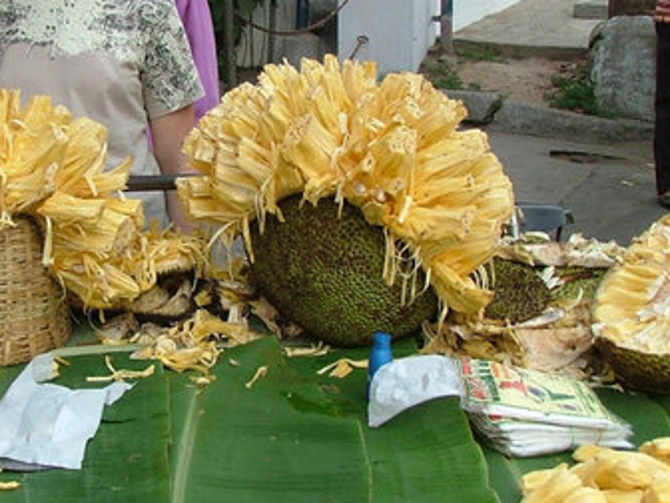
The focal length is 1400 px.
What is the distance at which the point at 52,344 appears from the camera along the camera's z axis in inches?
100

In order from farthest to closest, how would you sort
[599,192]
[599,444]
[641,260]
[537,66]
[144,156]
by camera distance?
[537,66] > [599,192] > [144,156] > [641,260] > [599,444]

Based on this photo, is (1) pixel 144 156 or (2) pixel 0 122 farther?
(1) pixel 144 156

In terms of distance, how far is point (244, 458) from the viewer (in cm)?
220

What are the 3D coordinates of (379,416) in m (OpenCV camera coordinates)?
(0.07, 0.27, 2.29)

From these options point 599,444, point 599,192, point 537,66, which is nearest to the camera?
point 599,444

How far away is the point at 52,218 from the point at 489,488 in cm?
90

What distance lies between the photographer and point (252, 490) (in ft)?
6.92

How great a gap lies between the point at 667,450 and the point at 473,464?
0.31 metres

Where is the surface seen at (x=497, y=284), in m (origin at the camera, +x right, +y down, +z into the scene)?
(0.32, 0.06, 2.76)

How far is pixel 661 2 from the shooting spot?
7630 millimetres

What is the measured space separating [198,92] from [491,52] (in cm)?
777

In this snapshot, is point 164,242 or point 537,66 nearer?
point 164,242

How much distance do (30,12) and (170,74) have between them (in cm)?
34

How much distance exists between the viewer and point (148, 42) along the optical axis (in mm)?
3123

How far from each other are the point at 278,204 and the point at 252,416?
418 millimetres

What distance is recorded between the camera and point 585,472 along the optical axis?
212cm

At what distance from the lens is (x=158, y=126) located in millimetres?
3204

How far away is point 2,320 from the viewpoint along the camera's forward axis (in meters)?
2.46

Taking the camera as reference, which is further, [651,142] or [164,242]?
[651,142]

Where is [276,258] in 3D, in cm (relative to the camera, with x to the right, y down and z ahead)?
(-11, 1, 257)

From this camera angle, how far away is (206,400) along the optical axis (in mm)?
2376

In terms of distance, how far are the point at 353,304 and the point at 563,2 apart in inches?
463
